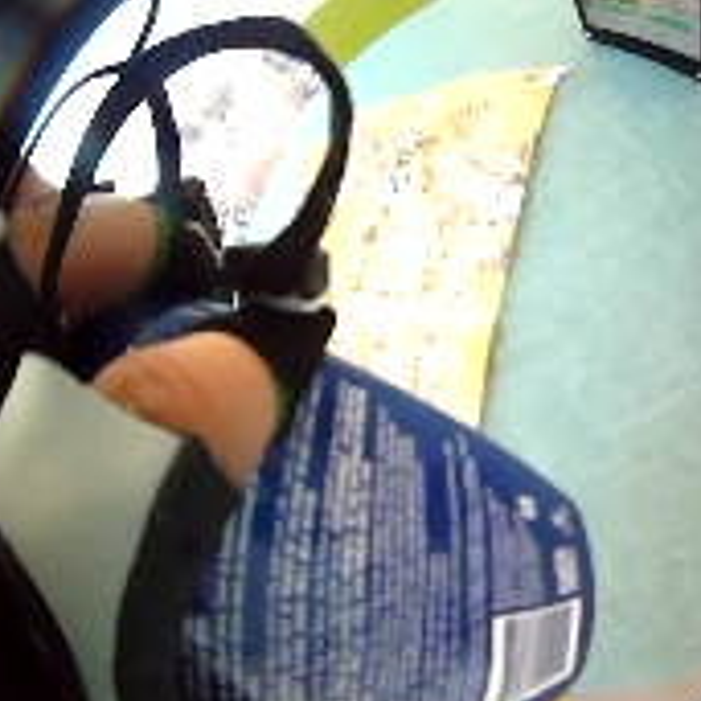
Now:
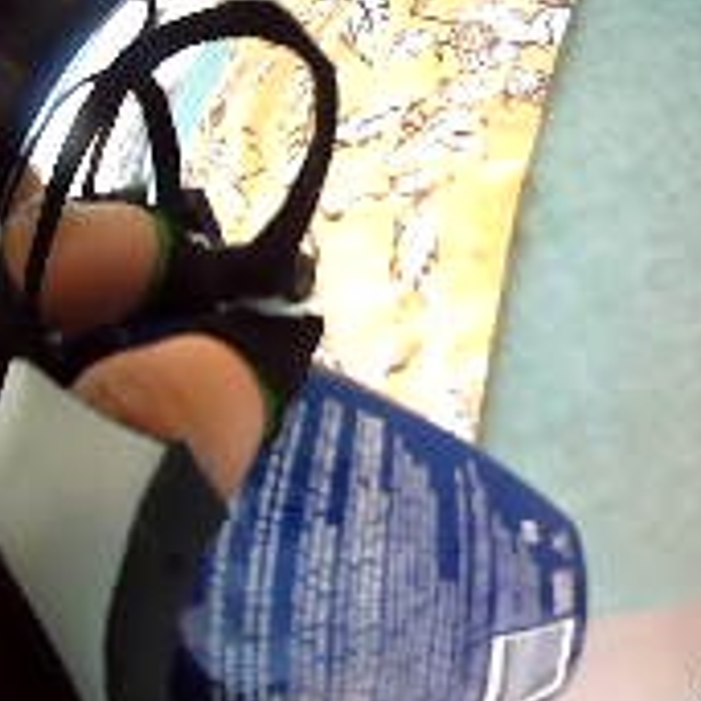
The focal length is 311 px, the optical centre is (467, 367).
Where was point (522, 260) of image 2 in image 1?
[494, 384]
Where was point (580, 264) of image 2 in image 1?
[532, 384]
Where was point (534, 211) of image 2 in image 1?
[501, 347]
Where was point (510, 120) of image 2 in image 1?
[484, 281]
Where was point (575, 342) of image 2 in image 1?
[533, 441]
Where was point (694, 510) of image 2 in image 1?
[653, 587]
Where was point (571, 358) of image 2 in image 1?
[531, 453]
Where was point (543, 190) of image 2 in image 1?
[506, 332]
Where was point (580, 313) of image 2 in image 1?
[534, 419]
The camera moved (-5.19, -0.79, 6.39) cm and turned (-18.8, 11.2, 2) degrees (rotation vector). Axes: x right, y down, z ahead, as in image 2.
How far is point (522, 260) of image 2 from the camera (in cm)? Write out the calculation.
In image 1: (494, 384)
Lens distortion: small
Without the rotation = (494, 384) rotated by (18.8, -11.2, -2) degrees = (431, 279)
Disparity in x = 431 - 522 = -91 px
Pixels from centre = 431 - 467 = -36 px
Depth = (focal length × move right - pixels from centre × move ahead) / disparity = (311 × (-5.19) - (-36) × 6.39) / (-91) = (-1614.09 - (-230.04)) / (-91) = -1384.05 / (-91) = 15.2 cm
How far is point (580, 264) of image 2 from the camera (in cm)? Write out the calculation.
In image 1: (532, 384)
Lens distortion: too large to triangulate
Estimated depth ≈ 14.0 cm
